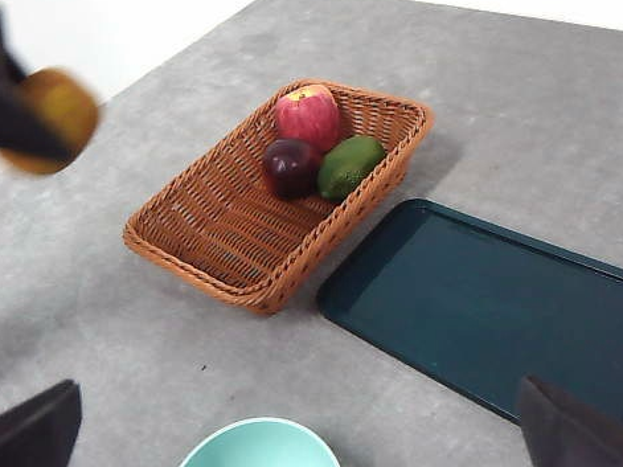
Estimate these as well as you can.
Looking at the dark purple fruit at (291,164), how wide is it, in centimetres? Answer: approximately 5.3 cm
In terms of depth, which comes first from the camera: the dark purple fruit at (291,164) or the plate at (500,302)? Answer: the plate
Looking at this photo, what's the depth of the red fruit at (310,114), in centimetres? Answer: approximately 61.5 cm
